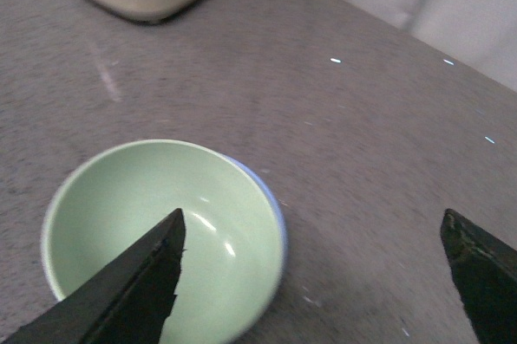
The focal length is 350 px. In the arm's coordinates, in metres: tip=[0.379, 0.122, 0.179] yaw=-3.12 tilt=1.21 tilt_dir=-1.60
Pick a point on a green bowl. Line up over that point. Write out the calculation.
Green bowl: pixel (122, 191)
Spot straight below the gripper: (257, 318)
Gap right in the picture ≈ -0.099 m
Gap up in the picture ≈ 0.078 m
Picture right, in the arm's axes = (cos(yaw), sin(yaw)) = (cos(-3.12), sin(-3.12)) = (-1.000, -0.022)
Picture up, in the arm's axes = (-sin(yaw), cos(yaw)) = (0.022, -1.000)
Move = gap right × picture right + gap up × picture up = -0.099 × (-1.000, -0.022) + 0.078 × (0.022, -1.000) = (0.101, -0.076) m
New position = tip + move = (0.379, 0.122) + (0.101, -0.076) = (0.480, 0.046) m
Distance to move = √(0.101² + (-0.076)²) = 0.126 m
Lined up to begin with (within 0.02 m)? 0.126 ≥ 0.02, so no
